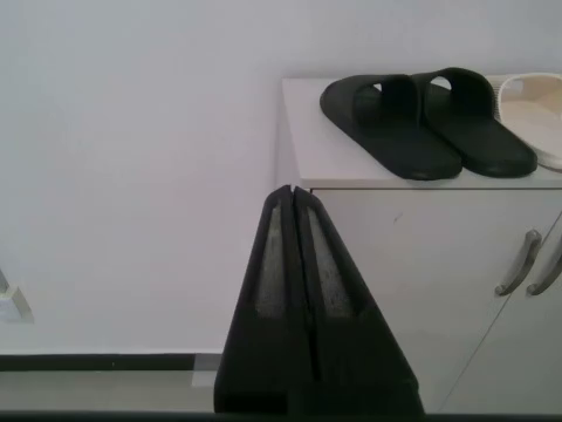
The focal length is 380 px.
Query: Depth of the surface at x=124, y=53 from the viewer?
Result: 571 mm
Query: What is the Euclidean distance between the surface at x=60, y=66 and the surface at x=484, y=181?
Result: 604 mm
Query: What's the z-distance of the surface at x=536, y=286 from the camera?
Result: 480 mm
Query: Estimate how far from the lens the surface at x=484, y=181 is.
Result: 379 mm
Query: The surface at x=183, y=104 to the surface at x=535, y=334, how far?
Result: 638 mm
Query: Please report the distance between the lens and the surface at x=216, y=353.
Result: 960 mm
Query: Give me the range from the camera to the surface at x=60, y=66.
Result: 570 mm
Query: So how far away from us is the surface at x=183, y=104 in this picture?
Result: 625 mm
